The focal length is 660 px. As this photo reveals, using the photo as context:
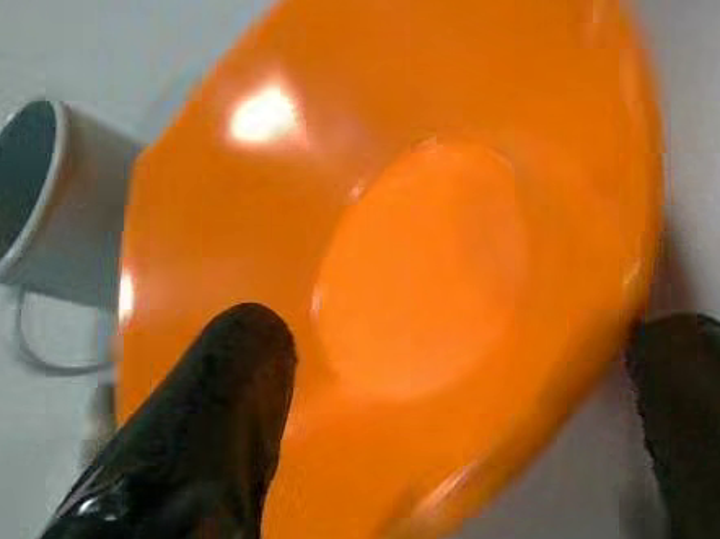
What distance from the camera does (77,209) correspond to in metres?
0.286

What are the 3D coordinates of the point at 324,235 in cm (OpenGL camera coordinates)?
(-1.3, 1.2, -24.2)

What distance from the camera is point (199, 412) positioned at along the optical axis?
7.4 centimetres

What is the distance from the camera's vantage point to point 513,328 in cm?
17.8

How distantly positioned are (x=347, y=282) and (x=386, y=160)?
0.045 m

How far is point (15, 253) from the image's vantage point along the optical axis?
27.8 cm

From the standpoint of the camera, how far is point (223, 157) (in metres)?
0.241

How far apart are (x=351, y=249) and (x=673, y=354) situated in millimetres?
157

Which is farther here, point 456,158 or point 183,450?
point 456,158

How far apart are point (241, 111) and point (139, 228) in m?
0.055

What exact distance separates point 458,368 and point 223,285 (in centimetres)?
9.5

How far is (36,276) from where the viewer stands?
0.291 m

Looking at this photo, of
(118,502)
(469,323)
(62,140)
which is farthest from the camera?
(62,140)

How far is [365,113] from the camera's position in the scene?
0.747 feet

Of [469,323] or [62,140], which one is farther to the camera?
[62,140]

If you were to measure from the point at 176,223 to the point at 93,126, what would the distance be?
0.098 meters

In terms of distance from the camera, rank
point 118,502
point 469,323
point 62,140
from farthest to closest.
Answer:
point 62,140 > point 469,323 > point 118,502

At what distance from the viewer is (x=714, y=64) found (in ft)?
0.571

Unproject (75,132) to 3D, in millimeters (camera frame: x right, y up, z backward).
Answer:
(-121, 59, -292)

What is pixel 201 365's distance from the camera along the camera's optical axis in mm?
83

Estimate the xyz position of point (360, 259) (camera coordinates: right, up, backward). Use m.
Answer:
(0.000, 0.003, -0.230)

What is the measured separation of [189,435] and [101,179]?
248 mm

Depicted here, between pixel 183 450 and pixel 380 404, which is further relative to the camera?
pixel 380 404
